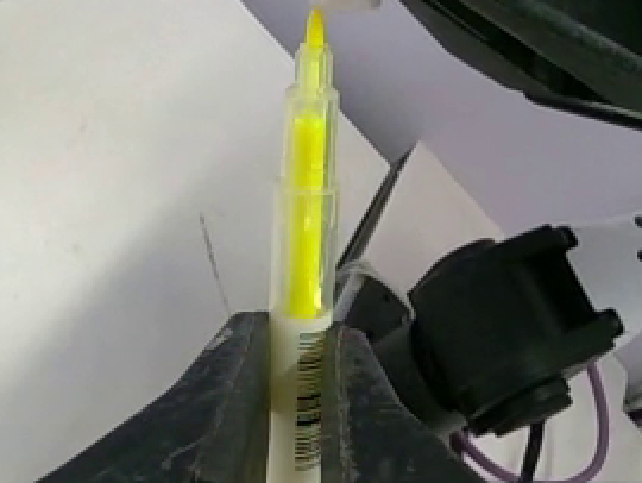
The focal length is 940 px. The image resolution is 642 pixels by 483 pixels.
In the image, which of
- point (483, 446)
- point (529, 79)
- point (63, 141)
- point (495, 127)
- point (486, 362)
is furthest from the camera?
point (495, 127)

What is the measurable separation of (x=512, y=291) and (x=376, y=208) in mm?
244

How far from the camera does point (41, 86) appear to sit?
486 mm

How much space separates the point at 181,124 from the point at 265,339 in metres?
0.427

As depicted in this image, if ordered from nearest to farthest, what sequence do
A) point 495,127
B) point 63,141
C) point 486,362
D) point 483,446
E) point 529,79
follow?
point 529,79 → point 486,362 → point 63,141 → point 483,446 → point 495,127

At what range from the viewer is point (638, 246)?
447mm

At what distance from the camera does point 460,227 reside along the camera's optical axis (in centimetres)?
73.3

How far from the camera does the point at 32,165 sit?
1.485 ft

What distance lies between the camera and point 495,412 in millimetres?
437

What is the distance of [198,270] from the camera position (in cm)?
49.8

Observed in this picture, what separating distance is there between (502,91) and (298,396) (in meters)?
0.602

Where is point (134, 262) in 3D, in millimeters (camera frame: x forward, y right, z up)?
(466, -93, -11)

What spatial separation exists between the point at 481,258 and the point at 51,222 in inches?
8.00

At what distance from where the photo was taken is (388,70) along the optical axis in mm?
725

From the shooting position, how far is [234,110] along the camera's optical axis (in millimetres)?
600

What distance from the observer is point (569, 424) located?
70.1 cm

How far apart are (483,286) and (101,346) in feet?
0.582

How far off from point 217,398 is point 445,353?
0.344m

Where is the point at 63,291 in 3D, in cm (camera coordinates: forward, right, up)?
(42.5, -11.7, -2.3)

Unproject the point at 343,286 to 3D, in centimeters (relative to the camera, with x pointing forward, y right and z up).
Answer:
(57.4, 1.4, -2.8)

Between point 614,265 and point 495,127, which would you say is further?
point 495,127

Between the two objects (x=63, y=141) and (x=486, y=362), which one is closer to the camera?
(x=486, y=362)
